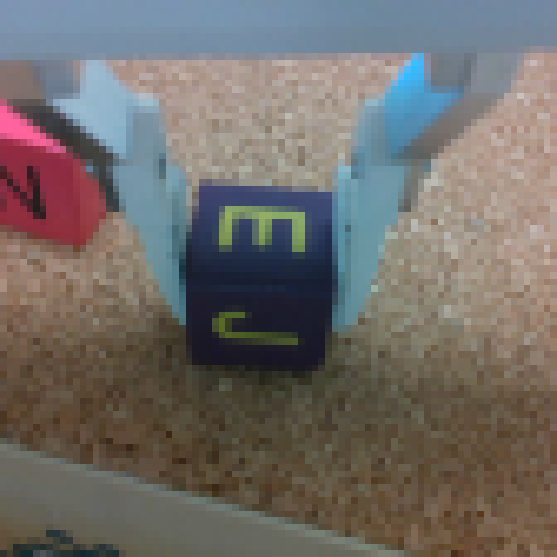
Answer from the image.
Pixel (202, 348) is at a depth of 18.3 cm.
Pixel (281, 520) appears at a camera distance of 16.3 cm.
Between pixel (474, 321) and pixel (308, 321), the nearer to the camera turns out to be pixel (308, 321).
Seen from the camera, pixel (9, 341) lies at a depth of 18.2 cm.
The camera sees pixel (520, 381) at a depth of 19.2 cm.
